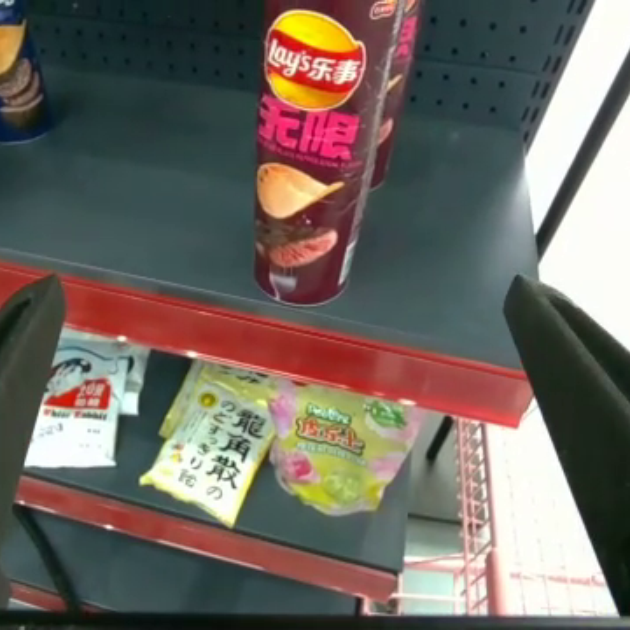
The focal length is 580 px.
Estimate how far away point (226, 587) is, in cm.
103.2
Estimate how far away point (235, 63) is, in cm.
57.5
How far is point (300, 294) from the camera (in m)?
0.37
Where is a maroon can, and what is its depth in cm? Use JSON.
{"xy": [331, 35], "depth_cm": 24.9}
